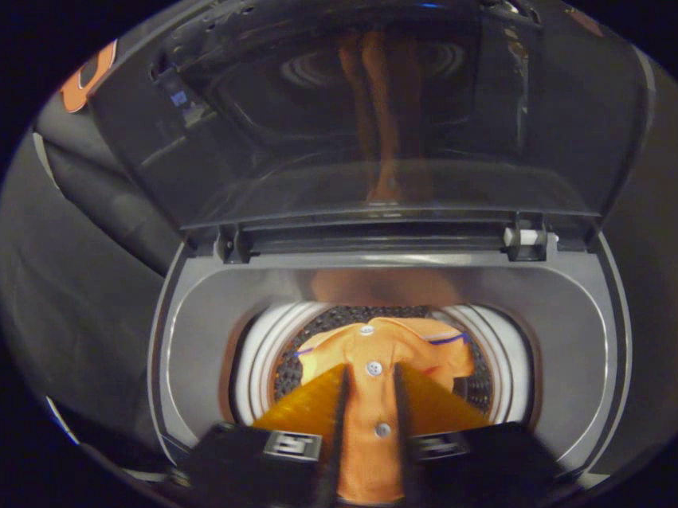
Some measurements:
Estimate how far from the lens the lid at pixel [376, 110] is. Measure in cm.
11.7
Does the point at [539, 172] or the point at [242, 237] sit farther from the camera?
point at [242, 237]
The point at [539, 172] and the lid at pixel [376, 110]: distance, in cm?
11.2
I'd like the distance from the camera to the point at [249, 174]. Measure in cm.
16.6
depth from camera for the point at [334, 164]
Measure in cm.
15.4
